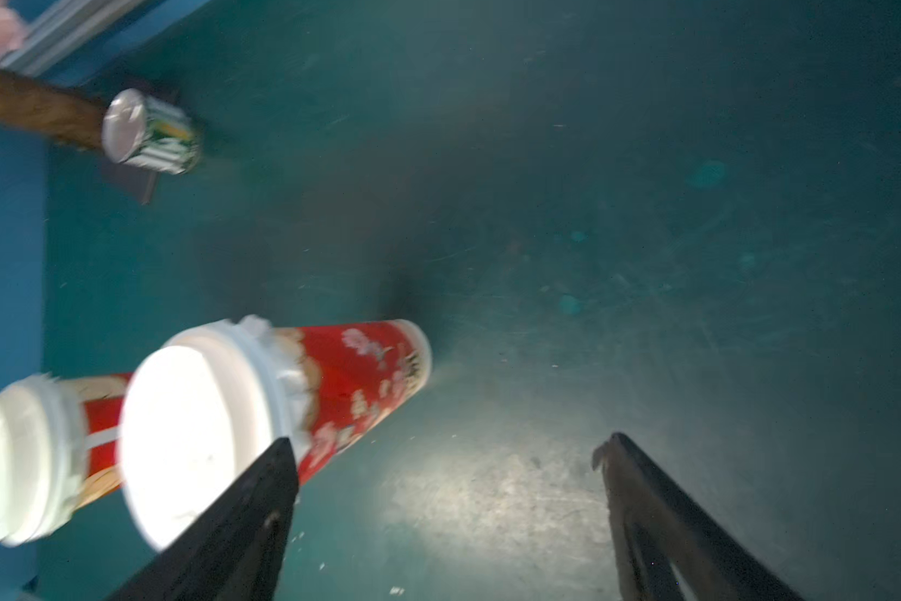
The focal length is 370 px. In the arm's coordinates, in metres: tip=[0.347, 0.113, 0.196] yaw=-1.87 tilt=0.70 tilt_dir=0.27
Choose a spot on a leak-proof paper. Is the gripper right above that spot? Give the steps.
Leak-proof paper: at (296, 369)
Spot straight below the gripper: (548, 359)
Offset right in the image ≈ -0.092 m
Offset up in the image ≈ 0.009 m (measured in the arm's xy plane; from this camera angle, the point appears below the landing spot)
Image right, in the arm's axes = (cos(yaw), sin(yaw)) = (cos(-1.87), sin(-1.87)) = (-0.295, -0.956)
Image up, in the arm's axes = (-sin(yaw), cos(yaw)) = (0.956, -0.295)
Move = offset right × image right + offset up × image up = -0.092 × (-0.295, -0.956) + 0.009 × (0.956, -0.295) = (0.036, 0.085) m
Goal = tip + move = (0.347, 0.113) + (0.036, 0.085) = (0.383, 0.198) m
Length of the move = √(0.036² + 0.085²) = 0.092 m
Lined up (within 0.02 m)? 0.092 ≥ 0.02, so no
